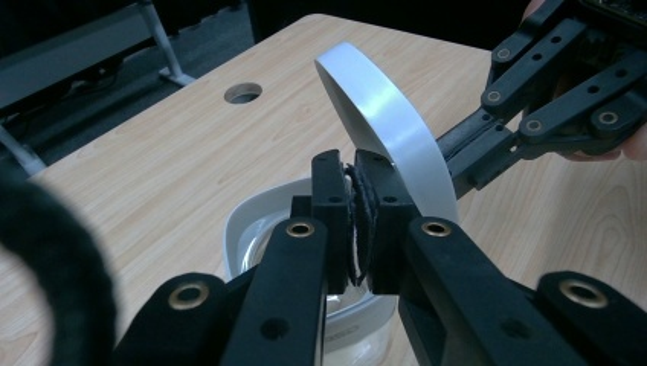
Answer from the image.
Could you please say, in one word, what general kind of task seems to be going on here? Handling
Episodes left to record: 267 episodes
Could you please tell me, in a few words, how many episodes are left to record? 267 episodes
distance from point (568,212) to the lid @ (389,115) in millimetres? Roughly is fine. About 244 millimeters.
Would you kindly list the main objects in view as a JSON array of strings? ["black grippers", "white round lid-like object", "white container", "wood-look table", "grey table in the background"]
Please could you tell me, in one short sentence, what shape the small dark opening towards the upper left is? The opening is round.
